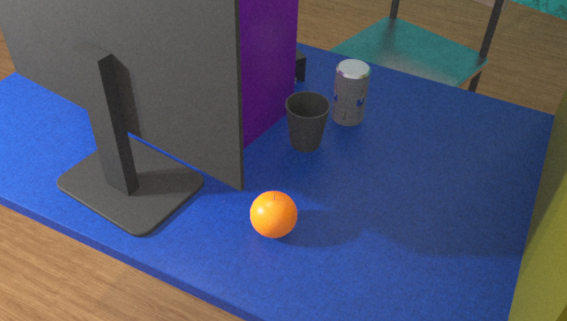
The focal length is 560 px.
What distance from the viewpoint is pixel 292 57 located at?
1.061m

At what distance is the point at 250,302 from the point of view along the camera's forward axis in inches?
32.06

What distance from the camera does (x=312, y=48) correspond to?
1.332 meters

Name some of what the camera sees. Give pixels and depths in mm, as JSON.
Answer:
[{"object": "monitor", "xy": [138, 88], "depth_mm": 793}, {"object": "cup", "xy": [306, 127], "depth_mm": 1005}, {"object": "can", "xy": [350, 92], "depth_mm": 1057}]

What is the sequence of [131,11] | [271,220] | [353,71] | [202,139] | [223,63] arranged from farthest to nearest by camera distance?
[353,71] → [271,220] → [202,139] → [131,11] → [223,63]

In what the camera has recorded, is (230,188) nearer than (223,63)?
No

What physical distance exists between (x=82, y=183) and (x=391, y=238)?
53.9cm

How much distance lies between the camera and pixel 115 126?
0.849 metres

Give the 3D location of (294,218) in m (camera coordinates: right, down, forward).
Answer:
(0.018, 0.092, 0.879)

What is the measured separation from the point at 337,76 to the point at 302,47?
12.04 inches

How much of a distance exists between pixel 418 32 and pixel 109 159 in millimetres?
1471

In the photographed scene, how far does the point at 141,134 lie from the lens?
2.826 ft

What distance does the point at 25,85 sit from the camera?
46.90 inches

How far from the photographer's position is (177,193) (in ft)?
3.137

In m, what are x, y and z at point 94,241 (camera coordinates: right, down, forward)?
(-0.305, 0.131, 0.896)

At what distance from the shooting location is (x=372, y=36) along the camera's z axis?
6.656 ft

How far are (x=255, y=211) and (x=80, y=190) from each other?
1.045 ft

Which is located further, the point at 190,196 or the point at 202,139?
the point at 190,196
